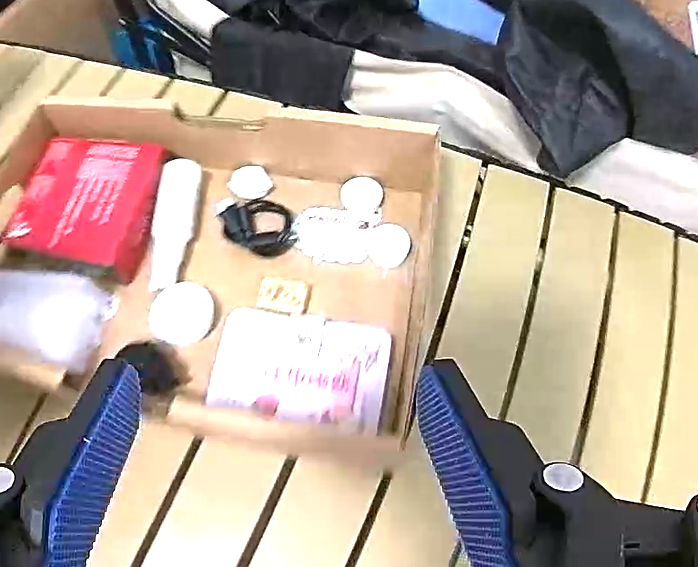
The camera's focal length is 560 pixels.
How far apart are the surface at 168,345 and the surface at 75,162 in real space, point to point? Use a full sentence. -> The actual distance between the surface at 168,345 and the surface at 75,162 is close to 0.162 meters.
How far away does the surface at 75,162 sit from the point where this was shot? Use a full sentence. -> The camera sees the surface at 75,162 at a depth of 0.385 meters.
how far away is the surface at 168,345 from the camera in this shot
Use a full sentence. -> Measured from the camera, the surface at 168,345 is 0.361 meters away.
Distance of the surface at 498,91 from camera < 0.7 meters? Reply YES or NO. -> YES
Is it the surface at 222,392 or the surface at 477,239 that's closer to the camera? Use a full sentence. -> Depth-wise, of the surface at 222,392 and the surface at 477,239, the nearer is the surface at 222,392.
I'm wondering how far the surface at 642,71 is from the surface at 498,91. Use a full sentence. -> In the real scene, the surface at 498,91 and the surface at 642,71 are separated by 0.130 meters, point to point.
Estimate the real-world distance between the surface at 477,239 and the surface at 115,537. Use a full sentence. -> In the real scene, the surface at 477,239 and the surface at 115,537 are separated by 0.321 meters, point to point.
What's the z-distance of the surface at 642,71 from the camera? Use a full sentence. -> In camera coordinates, the surface at 642,71 has a depth of 0.338 meters.
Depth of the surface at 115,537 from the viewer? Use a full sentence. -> The picture puts the surface at 115,537 at a depth of 0.307 meters.
